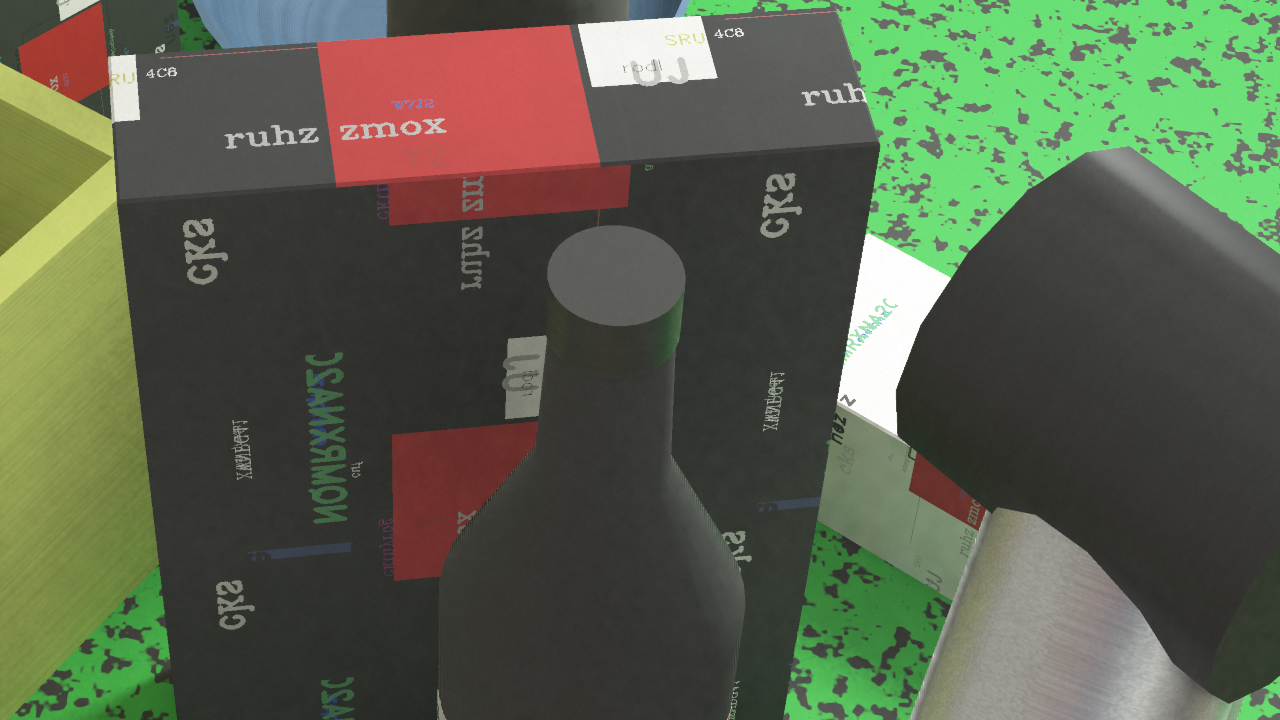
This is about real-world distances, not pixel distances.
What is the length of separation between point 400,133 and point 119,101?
7.0 cm

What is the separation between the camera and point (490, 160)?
677 millimetres

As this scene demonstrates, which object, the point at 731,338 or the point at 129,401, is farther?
the point at 129,401

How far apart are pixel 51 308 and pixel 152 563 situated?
0.151m

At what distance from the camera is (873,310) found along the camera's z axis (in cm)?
92.6

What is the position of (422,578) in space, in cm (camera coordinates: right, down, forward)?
(-6.2, 6.2, 79.1)

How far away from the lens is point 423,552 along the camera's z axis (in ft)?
2.565

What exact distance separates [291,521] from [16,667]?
0.489 feet

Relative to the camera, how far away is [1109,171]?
0.502 m

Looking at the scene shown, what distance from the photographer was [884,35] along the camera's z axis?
1112 mm

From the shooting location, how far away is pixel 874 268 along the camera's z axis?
939 mm

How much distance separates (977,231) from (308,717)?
34.5 centimetres

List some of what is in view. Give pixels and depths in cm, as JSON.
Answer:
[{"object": "box", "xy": [416, 318], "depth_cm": 70.9}]

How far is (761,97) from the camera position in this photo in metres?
0.698

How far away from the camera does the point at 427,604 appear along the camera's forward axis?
80.0cm

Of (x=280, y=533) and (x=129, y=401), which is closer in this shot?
(x=280, y=533)

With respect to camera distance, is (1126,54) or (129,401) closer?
(129,401)

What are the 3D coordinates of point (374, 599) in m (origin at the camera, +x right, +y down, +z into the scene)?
(-0.076, 0.068, 0.794)
